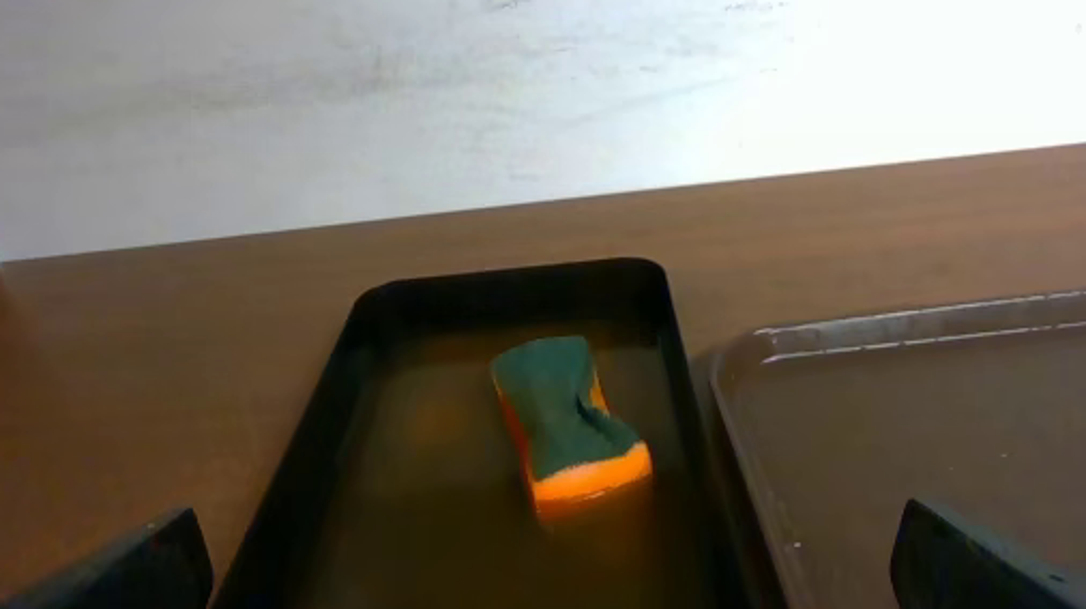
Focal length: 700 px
Question: The sponge near column 584, row 453: how wide? (Unit: inches) Roughly is fine.
Answer: 2

Question: How far away does the brown tray near column 1037, row 410 sit from the point where this was shot? (Unit: inches) Roughly is fine.
Answer: 13

Question: Please report the distance between the lens and the sponge near column 584, row 453. (Unit: inches) Roughly is fine.
Answer: 12

